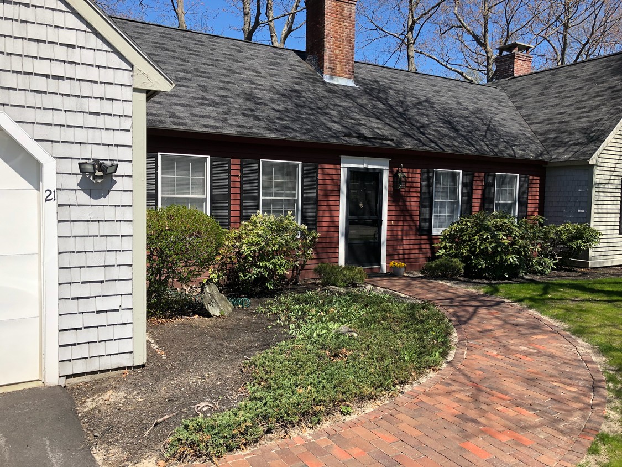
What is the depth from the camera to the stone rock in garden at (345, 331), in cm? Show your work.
Edges: (335, 329), (357, 335)
Actual size across the view ≈ 28.7 cm
Size in the image = √((357 - 335)² + (335 - 329)²) = 23 px
Focal length ≈ 490 px
Distance = focal length × actual size / size in the image = 490 × 28.7 / 23 = 611.4 cm
